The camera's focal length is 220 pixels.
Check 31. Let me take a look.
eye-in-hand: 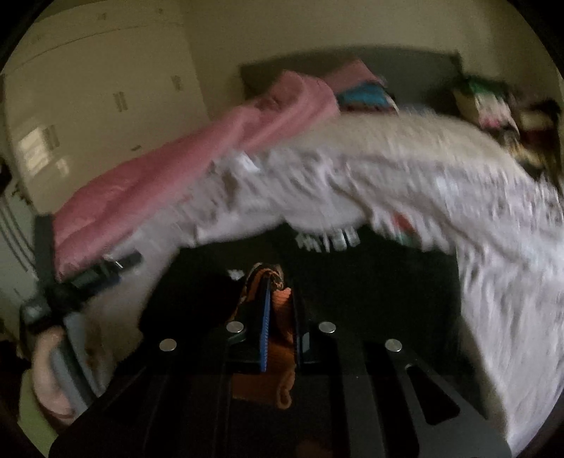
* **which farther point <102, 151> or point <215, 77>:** Point <215, 77>.
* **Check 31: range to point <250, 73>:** 1.7 m.
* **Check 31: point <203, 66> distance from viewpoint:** 2.0 m.
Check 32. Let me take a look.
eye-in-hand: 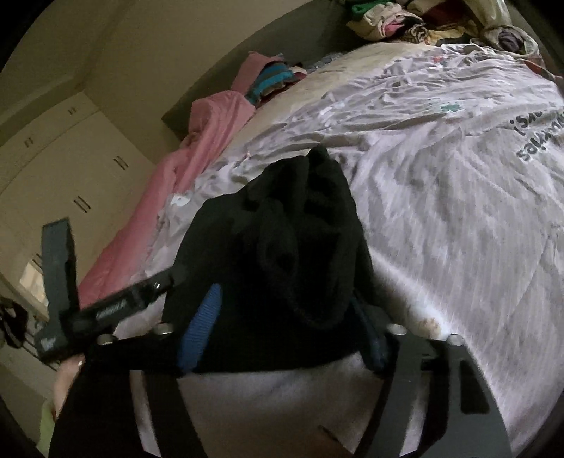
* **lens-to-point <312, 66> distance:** 1.3 m.
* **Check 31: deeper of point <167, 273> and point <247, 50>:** Point <247, 50>.
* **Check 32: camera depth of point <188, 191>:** 0.8 m.
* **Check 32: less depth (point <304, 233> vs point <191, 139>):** Point <304, 233>.
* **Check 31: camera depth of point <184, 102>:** 2.1 m.
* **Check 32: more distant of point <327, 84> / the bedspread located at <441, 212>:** Point <327, 84>.
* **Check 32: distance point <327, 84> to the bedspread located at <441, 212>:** 0.8 m.
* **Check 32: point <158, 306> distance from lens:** 0.3 m.
